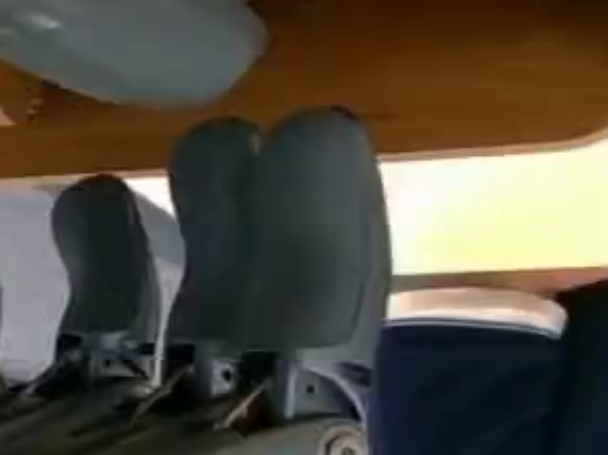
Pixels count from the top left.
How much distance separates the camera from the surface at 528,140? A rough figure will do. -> The surface at 528,140 sits about 170 mm away.
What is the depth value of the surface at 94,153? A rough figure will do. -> I'd say 195 mm.
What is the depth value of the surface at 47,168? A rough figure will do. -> 195 mm, roughly.
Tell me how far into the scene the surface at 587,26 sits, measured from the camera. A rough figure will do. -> Close to 178 mm.
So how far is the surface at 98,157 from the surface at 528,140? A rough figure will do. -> Estimated: 87 mm.
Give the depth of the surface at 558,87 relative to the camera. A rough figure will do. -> It's 173 mm away.
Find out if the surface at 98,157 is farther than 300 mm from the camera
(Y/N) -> N
